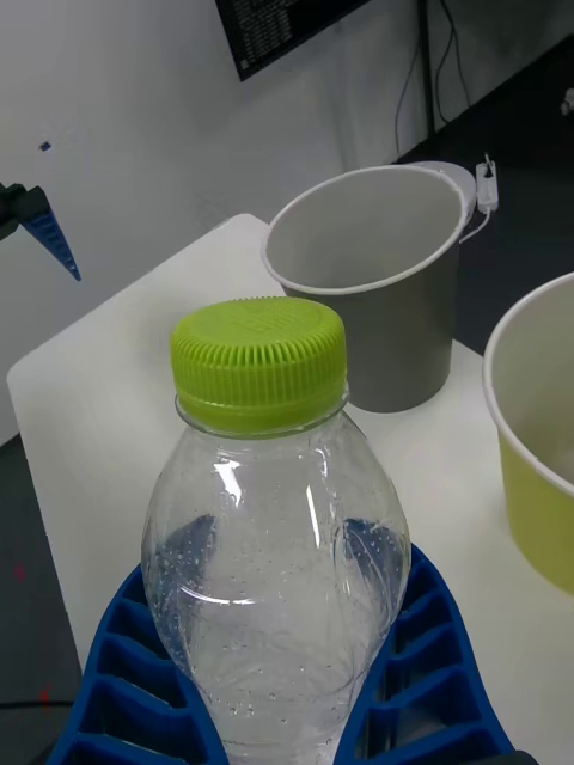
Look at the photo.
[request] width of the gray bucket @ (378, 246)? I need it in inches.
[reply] The gray bucket @ (378, 246) has a width of 7.1 inches.
